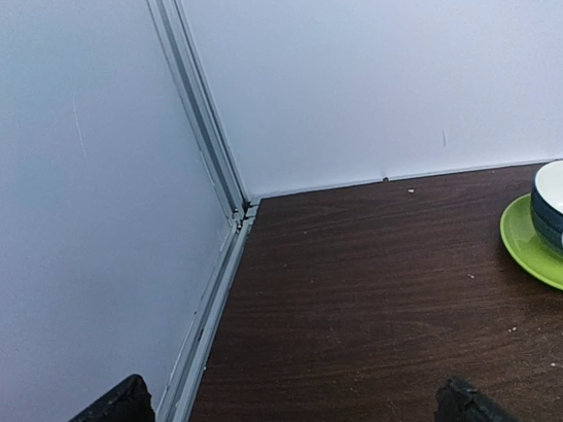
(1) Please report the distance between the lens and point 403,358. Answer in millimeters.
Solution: About 229 mm from the camera.
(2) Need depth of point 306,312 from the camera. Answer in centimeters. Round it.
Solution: The camera is 29 cm from point 306,312.
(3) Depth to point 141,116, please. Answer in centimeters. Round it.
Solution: 32 cm, roughly.
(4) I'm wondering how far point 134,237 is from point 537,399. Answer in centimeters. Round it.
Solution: That's roughly 34 cm.
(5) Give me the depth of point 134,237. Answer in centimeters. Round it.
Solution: It's roughly 28 cm from the lens.
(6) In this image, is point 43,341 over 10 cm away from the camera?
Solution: yes
